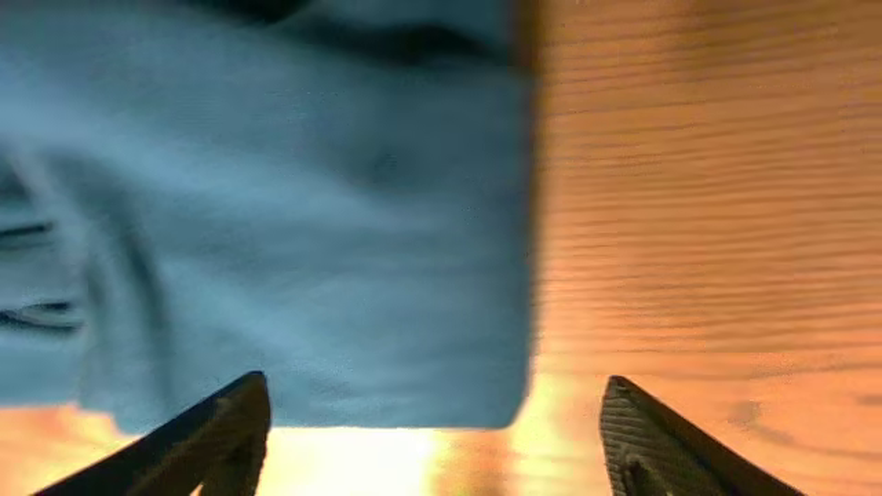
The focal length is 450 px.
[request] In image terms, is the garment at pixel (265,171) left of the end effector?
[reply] Yes
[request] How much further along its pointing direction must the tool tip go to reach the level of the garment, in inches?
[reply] The gripper's remaining advance to be level with the garment is 3.7 inches.
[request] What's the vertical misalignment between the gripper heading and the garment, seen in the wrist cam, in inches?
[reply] In the gripper's frame, the garment sits relative to its pointing line, up or down, at 1.0 inches up.
